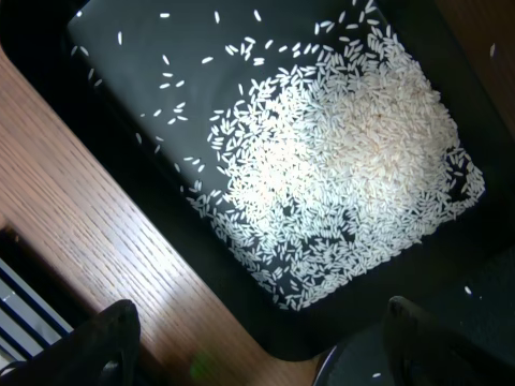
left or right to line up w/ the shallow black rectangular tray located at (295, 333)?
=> Right, I think.
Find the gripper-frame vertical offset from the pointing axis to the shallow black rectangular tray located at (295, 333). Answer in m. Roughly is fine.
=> The TCP, moving up or down in the end effector's frame to center on the shallow black rectangular tray located at (295, 333), needs to go 0.13 m down.
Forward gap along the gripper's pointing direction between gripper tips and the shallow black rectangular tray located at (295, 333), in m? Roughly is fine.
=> The shallow black rectangular tray located at (295, 333) is 0.11 m ahead.
